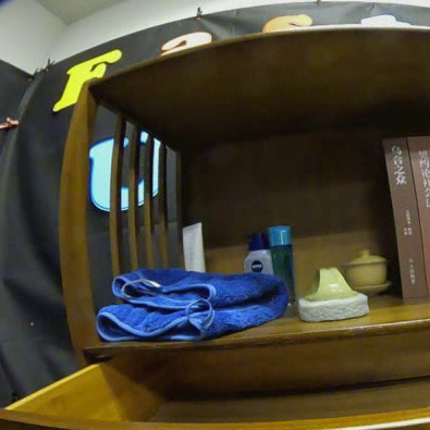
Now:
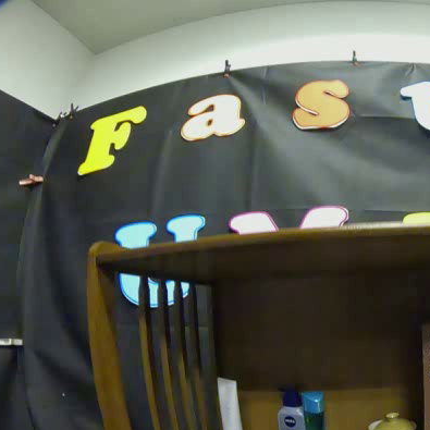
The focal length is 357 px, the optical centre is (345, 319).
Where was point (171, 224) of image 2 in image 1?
hidden
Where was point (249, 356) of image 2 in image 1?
[215, 213]
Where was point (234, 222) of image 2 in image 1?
hidden
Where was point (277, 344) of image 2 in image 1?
[243, 200]
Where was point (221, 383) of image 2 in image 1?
[186, 231]
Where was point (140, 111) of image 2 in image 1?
[116, 53]
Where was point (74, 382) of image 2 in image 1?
[42, 308]
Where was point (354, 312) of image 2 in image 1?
[318, 164]
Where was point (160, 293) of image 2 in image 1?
[134, 133]
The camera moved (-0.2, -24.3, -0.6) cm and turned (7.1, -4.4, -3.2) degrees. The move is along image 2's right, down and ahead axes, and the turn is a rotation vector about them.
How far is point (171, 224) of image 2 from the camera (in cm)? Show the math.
Same point in image 1: hidden, so can't triangulate
Estimated depth ~ 96.1 cm
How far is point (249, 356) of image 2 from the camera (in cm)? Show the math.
Same point in image 1: (215, 213)
Lens distortion: too large to triangulate
Estimated depth ~ 67.4 cm
